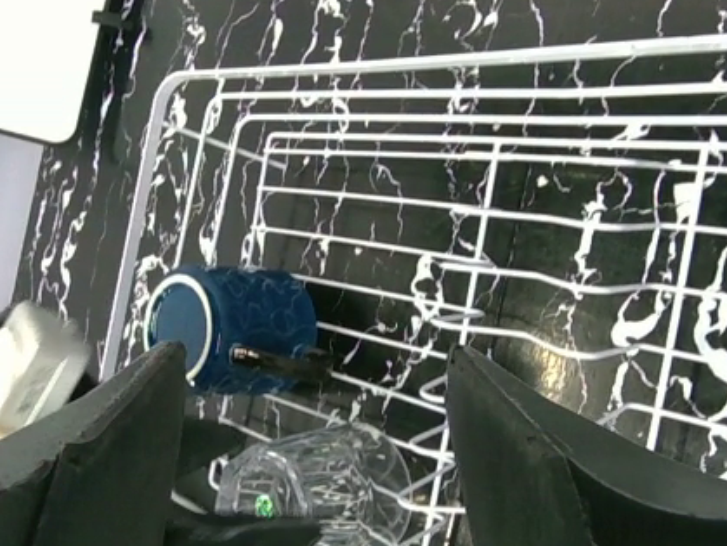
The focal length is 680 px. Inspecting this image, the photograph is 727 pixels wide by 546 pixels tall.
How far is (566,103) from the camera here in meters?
0.408

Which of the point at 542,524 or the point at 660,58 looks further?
the point at 660,58

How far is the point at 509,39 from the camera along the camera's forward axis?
0.435 meters

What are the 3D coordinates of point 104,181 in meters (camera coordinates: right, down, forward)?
(-0.263, -0.094, 0.675)

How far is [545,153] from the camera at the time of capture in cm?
41.1

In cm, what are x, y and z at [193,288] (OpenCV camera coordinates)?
(-10.6, 1.0, 41.5)

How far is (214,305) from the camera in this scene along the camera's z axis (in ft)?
1.328

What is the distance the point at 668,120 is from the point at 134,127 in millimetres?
487

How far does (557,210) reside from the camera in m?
0.403

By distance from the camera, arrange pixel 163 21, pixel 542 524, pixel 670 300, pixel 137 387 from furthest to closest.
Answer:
1. pixel 163 21
2. pixel 670 300
3. pixel 137 387
4. pixel 542 524

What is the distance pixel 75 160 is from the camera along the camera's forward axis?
71.4 centimetres

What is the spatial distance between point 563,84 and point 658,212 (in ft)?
0.319

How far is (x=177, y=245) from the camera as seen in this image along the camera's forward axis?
0.595 meters

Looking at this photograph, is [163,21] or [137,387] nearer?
[137,387]

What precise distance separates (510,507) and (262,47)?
526 millimetres

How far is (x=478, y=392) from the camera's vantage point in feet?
0.393

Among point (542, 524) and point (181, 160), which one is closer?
point (542, 524)

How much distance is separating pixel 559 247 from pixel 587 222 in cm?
2.1

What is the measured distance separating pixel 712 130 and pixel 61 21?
0.600 metres

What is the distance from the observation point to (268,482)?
36.0 cm

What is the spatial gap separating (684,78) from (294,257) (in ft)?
0.922

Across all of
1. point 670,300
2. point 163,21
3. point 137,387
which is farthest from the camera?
point 163,21

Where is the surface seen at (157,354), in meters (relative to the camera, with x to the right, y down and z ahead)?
(-0.040, 0.016, 0.130)
